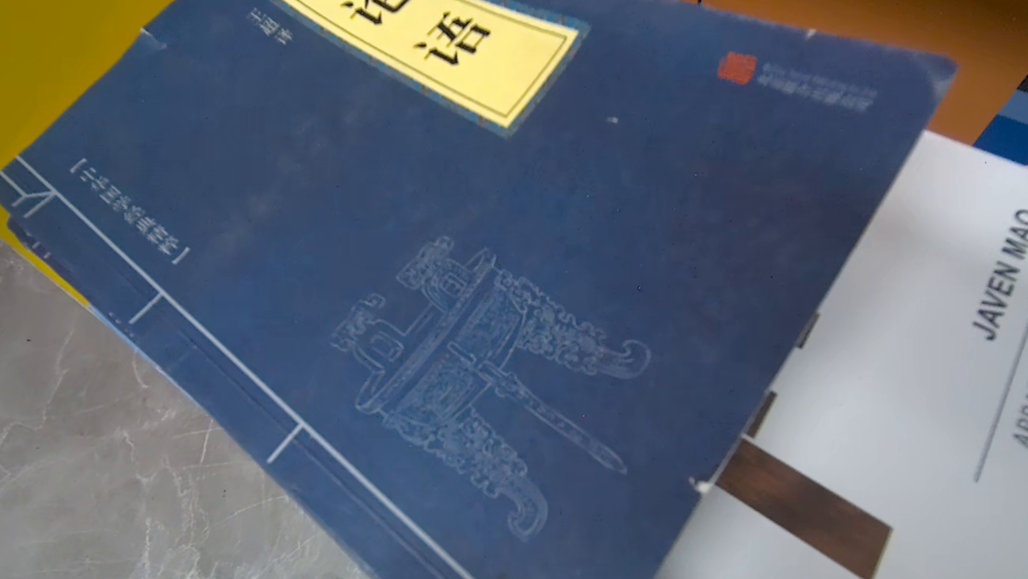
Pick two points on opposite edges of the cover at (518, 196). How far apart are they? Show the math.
Real span ≈ 13.2 cm
Opposite edges: (265, 466), (697, 7)
Span in the image = √((697 − 265)² + (466 − 7)²) = 630 px
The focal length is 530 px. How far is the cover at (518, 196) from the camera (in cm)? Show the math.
Distance from the camera = focal length × real span ÷ span in the image = 530 × 13.2 ÷ 630 = 11.1 cm
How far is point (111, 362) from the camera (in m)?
0.337
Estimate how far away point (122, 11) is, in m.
0.147
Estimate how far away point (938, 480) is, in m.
0.112
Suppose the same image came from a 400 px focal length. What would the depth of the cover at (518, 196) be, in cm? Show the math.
Distance from the camera = focal length × real span ÷ span in the image = 400 × 13.2 ÷ 630 = 8.4 cm
